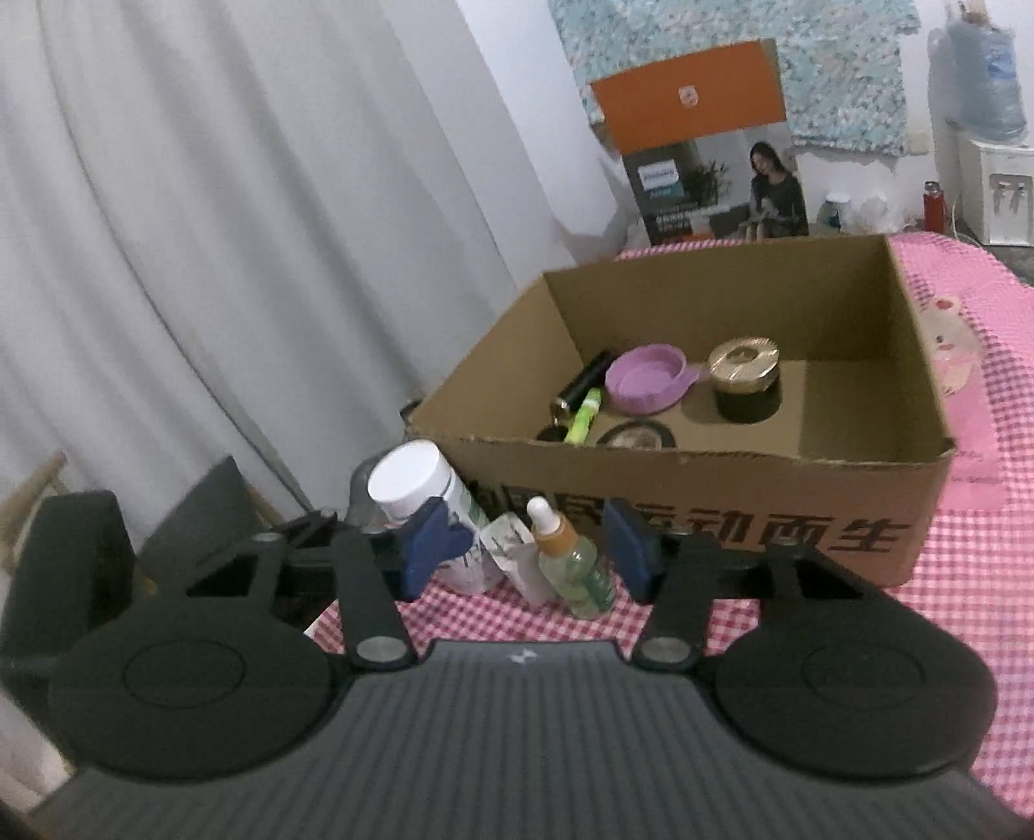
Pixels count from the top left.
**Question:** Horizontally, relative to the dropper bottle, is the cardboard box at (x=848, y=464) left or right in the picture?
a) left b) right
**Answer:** b

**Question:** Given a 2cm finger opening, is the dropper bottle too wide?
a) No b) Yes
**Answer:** b

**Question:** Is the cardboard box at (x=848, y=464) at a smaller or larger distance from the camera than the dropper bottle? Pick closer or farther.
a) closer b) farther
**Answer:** a

